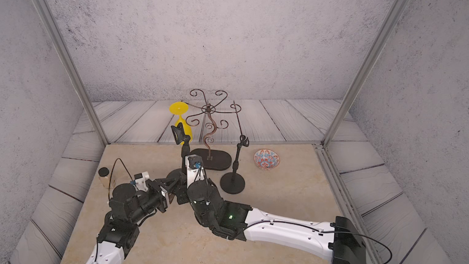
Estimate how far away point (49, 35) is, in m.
0.830
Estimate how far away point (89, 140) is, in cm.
112.2
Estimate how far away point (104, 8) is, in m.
0.799
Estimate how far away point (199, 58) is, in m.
0.936
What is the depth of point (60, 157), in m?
0.887
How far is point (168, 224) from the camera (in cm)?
94.6
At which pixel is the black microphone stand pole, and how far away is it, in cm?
(243, 139), 92.4 cm
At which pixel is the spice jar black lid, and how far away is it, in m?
(103, 171), 1.001 m
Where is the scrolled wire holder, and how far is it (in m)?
(209, 110), 0.920 m
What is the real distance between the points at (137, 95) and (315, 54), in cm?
77.2
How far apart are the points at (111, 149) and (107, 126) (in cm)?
12.3
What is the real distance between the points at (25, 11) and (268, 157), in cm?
106.7
